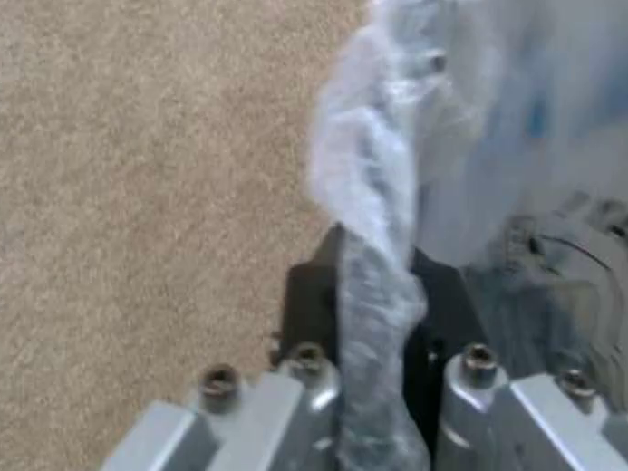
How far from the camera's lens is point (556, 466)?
7.1cm

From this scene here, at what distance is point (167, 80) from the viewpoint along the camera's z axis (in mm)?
348

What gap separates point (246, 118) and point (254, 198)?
0.051 metres

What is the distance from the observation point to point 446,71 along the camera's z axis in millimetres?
116

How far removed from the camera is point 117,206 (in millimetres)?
321

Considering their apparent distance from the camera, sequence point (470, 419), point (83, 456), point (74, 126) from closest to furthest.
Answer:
point (470, 419) → point (83, 456) → point (74, 126)

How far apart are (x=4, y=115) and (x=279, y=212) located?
212mm

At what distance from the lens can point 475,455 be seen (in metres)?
0.093

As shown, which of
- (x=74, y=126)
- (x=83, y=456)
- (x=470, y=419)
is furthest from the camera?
(x=74, y=126)

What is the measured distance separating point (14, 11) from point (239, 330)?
26.5 centimetres

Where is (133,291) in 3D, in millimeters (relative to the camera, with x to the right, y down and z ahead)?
(-123, 29, 306)

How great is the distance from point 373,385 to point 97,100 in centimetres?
31.7

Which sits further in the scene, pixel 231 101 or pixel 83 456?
pixel 231 101

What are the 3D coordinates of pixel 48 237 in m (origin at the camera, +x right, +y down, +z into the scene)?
(-0.184, 0.001, 0.313)

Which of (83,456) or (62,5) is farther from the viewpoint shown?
(62,5)

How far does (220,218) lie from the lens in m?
0.321

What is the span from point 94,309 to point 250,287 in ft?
0.346

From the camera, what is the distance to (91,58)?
0.351 m

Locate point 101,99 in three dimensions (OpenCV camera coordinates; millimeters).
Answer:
(-160, -77, 342)

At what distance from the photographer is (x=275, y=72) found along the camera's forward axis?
354 millimetres

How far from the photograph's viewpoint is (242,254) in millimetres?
315

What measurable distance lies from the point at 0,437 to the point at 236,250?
0.172 meters
